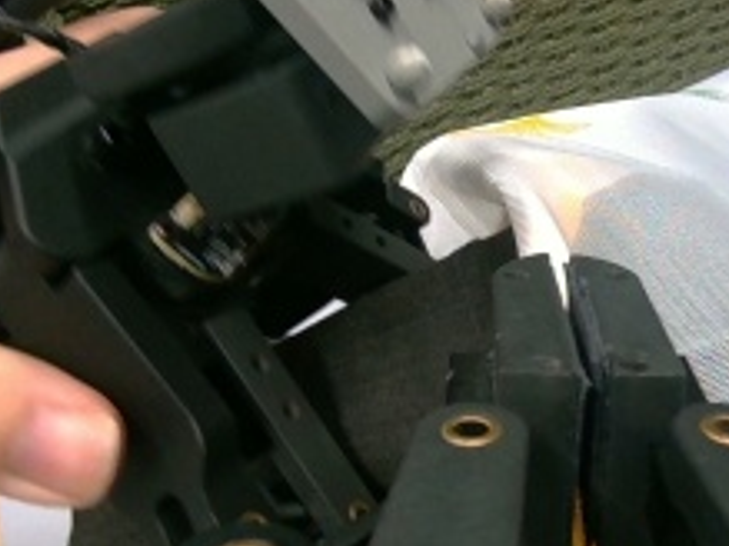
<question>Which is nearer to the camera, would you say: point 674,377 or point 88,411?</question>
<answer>point 674,377</answer>
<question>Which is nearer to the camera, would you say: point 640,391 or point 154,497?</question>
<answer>point 640,391</answer>
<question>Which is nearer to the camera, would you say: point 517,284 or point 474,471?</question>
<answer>point 474,471</answer>
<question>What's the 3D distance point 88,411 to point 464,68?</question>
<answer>8.3 cm</answer>
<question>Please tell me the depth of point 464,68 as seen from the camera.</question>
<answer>11.7 cm</answer>
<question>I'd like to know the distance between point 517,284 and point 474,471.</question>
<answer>3.9 cm</answer>
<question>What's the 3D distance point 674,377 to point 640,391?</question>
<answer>0.4 cm</answer>
